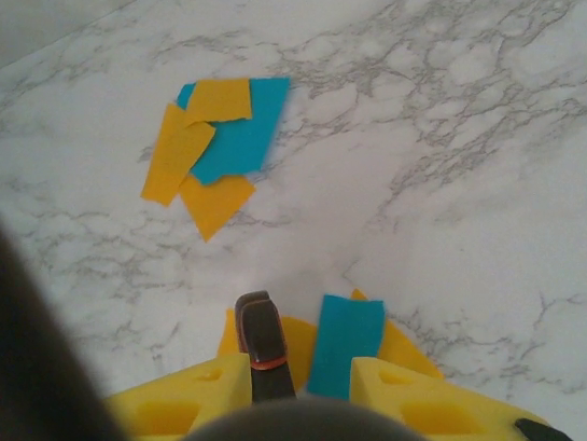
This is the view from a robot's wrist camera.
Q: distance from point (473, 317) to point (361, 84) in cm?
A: Roughly 16.8 cm
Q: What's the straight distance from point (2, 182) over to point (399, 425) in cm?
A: Roughly 42.9 cm
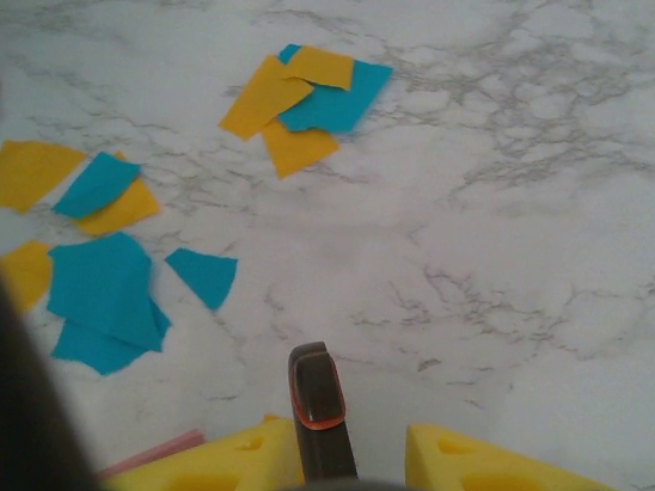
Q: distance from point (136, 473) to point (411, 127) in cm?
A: Roughly 32.4 cm
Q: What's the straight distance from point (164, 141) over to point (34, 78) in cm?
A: Roughly 14.0 cm
